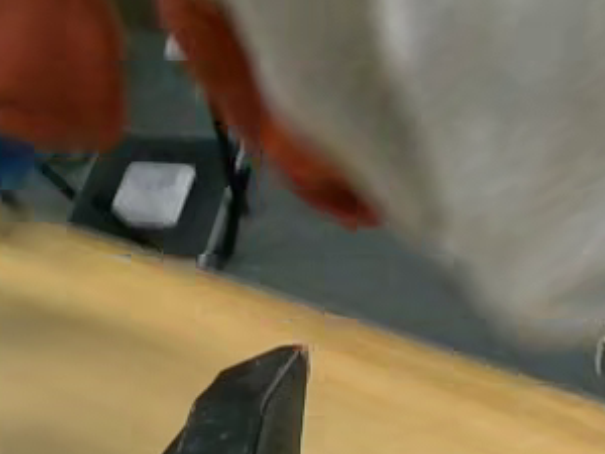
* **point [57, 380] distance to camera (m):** 0.345
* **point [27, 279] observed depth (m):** 0.381
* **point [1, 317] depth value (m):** 0.371
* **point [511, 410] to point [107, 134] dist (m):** 0.183
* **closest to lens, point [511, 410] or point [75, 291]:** point [511, 410]
